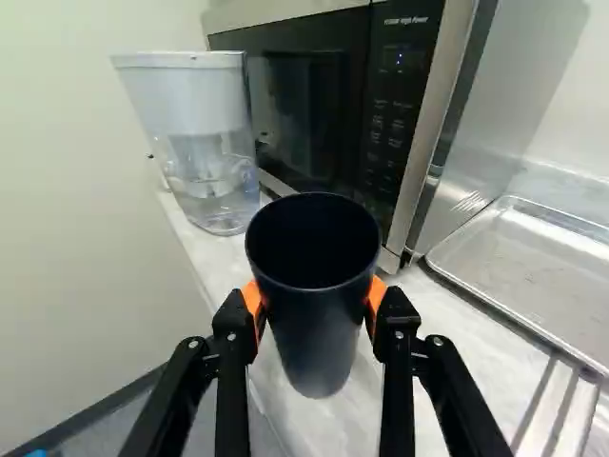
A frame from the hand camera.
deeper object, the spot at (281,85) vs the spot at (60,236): The spot at (60,236).
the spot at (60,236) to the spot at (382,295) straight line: 794 mm.
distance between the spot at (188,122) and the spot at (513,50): 347 mm.
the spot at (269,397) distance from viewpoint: 220 mm.
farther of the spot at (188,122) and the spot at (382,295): The spot at (188,122).
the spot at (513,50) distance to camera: 190 mm.
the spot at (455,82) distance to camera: 162 mm.
